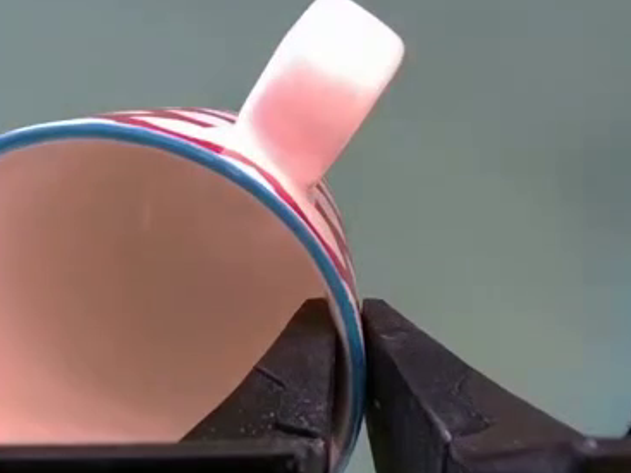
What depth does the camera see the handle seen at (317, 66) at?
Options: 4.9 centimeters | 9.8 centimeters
9.8 centimeters
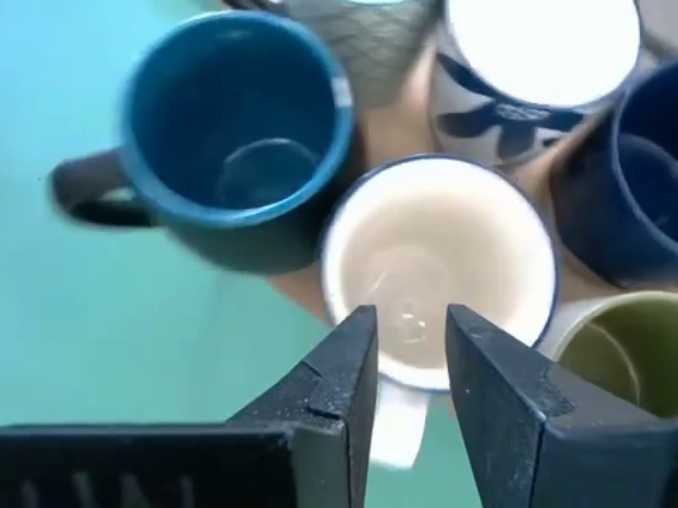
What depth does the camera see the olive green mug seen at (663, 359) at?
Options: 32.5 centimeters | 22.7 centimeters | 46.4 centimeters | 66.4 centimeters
22.7 centimeters
